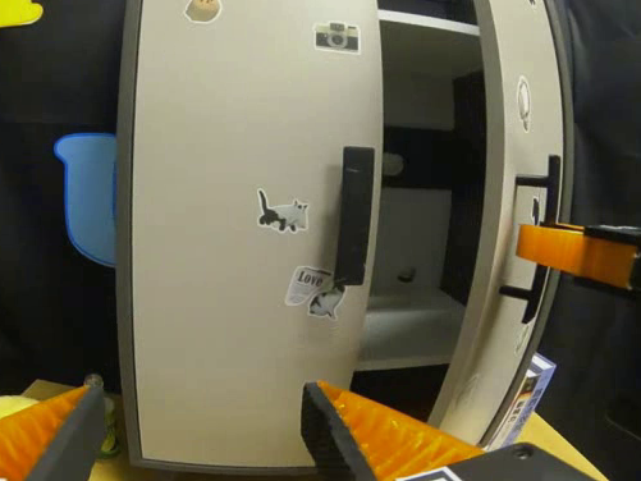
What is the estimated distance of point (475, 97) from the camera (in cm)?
66.1

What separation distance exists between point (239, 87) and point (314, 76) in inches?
3.09

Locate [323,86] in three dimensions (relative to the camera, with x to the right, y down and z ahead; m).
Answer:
(0.009, -0.177, 0.401)

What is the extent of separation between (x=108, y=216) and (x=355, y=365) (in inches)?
22.99

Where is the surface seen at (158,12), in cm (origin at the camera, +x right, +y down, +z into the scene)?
(-15.5, -26.9, 34.5)

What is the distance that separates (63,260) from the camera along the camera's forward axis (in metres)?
0.747

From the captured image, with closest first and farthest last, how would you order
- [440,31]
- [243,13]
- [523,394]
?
[243,13] < [440,31] < [523,394]

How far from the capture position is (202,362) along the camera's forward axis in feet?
1.474

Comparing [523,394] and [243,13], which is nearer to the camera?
[243,13]

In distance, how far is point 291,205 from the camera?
422mm

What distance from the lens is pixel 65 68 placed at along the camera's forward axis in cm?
65.3

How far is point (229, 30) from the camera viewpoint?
0.367 meters

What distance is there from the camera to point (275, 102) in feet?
1.296

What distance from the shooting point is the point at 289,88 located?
39.5cm

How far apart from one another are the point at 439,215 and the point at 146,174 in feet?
1.935

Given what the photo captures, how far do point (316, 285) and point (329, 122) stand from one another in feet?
0.643

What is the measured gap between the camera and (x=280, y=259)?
43.4 cm

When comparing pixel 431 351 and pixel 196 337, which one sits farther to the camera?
pixel 431 351

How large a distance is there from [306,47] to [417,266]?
55.8 cm

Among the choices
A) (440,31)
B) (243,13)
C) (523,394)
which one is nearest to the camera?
(243,13)

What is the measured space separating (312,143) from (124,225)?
0.216 meters

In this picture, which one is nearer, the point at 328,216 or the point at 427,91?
the point at 328,216

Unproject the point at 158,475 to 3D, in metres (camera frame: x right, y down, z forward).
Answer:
(-0.233, 0.455, 0.550)
